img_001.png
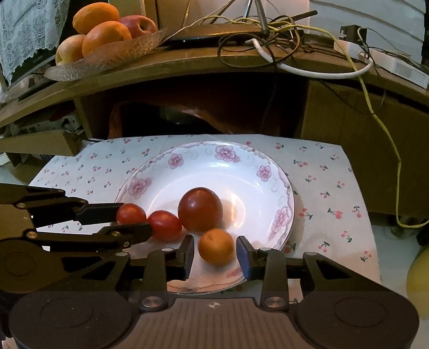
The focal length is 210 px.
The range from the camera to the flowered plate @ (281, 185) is 19.9 centimeters.
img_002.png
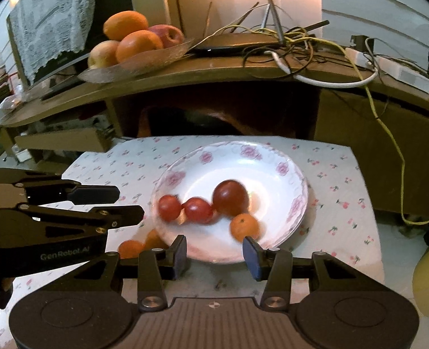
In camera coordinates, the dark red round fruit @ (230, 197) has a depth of 21.9 centimeters.
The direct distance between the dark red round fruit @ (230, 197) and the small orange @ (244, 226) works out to 3.5 centimeters.
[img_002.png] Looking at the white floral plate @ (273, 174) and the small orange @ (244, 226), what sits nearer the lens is the small orange.
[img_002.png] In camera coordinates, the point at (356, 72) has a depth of 26.9 centimeters.
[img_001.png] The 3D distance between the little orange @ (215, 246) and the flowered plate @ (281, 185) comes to 8.9 centimeters.
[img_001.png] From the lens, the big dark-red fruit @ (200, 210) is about 17.9 centimeters away.
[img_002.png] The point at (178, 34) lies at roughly 35.0 centimeters from the camera.
